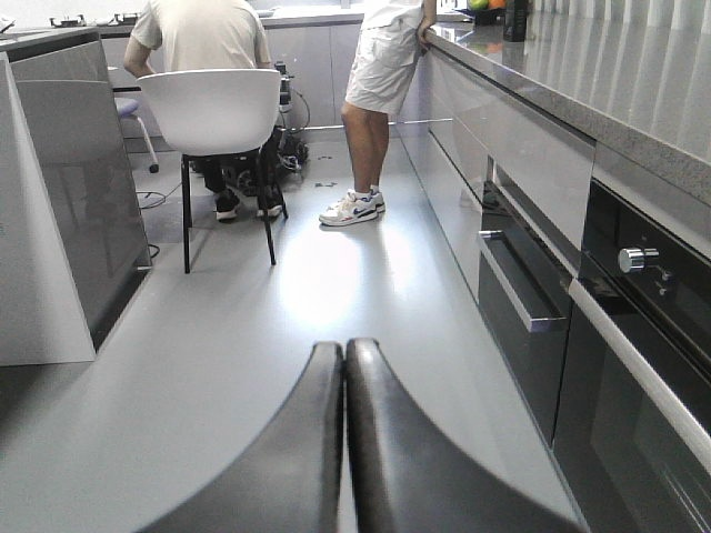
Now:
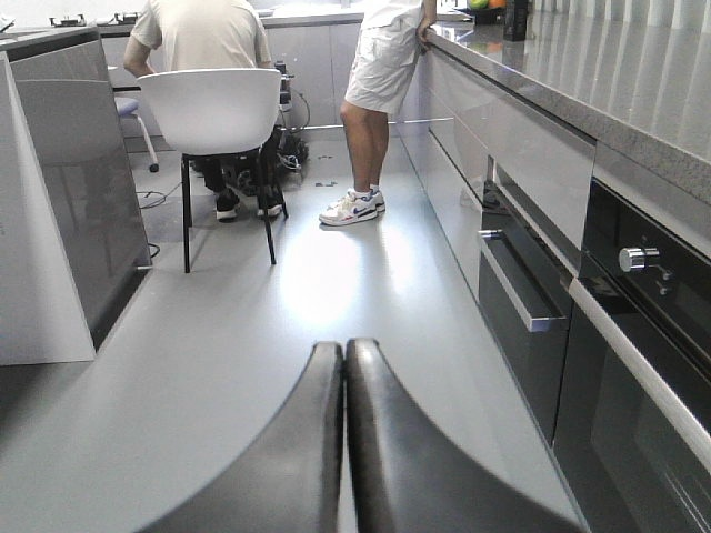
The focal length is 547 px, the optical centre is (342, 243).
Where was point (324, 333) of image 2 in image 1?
[324, 333]
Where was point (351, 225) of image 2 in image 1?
[351, 226]
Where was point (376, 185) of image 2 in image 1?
[375, 186]
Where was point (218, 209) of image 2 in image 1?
[218, 209]
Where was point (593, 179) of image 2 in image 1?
[593, 179]
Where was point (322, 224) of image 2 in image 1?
[322, 225]
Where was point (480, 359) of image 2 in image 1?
[480, 359]
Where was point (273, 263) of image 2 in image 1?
[273, 264]
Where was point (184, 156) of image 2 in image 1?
[185, 156]
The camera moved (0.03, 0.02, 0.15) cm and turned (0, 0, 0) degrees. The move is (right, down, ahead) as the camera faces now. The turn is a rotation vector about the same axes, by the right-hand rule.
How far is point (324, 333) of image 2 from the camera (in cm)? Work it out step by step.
Match in image 1: (324, 333)
Lens distortion: small
Corrected for the turn = (324, 333) rotated by (0, 0, 0) degrees = (324, 333)
Parallax in x = 324 - 324 = 0 px, too small to triangulate
Estimated depth ~ 176.7 cm
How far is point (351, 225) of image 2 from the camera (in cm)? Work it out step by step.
Match in image 1: (351, 226)
Lens distortion: small
Corrected for the turn = (351, 226) rotated by (0, 0, 0) degrees = (351, 226)
Parallax in y = 226 - 225 = 1 px, too small to triangulate
Estimated depth ~ 254.8 cm
